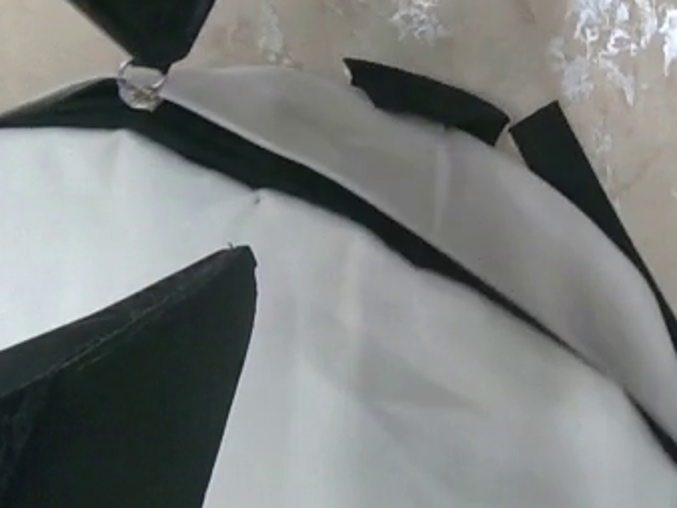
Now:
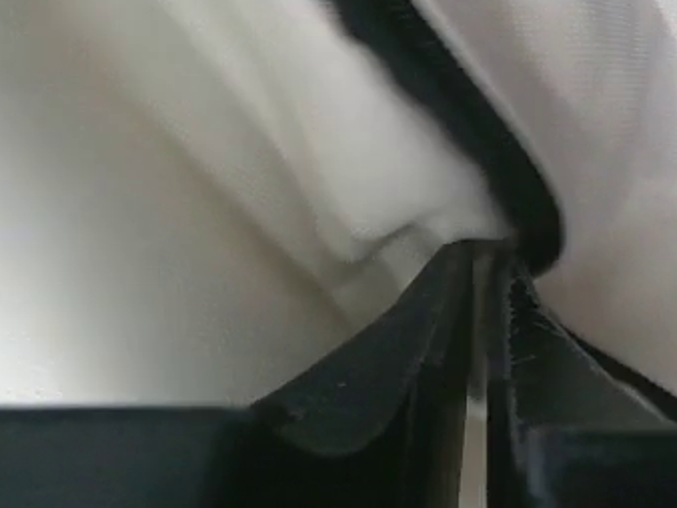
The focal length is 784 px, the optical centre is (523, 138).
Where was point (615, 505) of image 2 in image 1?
on the gripper
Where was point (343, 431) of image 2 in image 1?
on the gripper
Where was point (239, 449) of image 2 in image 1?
on the gripper
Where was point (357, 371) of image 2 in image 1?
on the gripper
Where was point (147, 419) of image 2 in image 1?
on the gripper
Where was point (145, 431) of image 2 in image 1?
on the gripper
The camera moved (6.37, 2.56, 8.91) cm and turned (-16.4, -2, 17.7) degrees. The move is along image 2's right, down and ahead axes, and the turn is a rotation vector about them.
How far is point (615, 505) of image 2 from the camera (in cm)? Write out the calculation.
In image 1: it moves with the camera, so can't triangulate
Depth ≈ 3.2 cm
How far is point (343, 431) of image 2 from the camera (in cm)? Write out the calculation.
In image 1: it moves with the camera, so can't triangulate
Depth ≈ 6.8 cm
